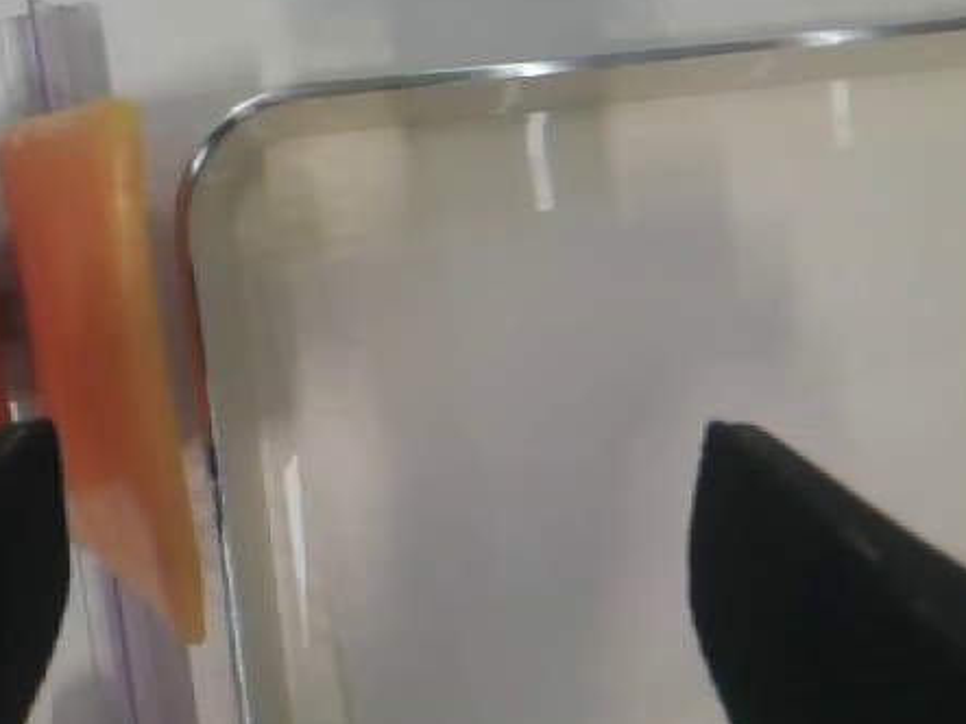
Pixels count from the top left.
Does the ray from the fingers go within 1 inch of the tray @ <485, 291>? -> no
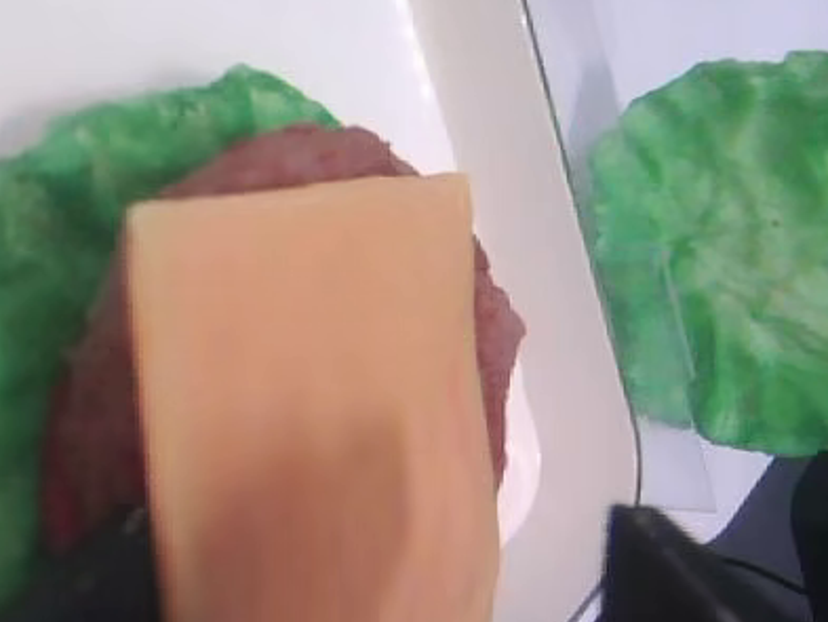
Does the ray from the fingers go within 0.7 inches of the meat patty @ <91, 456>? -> no
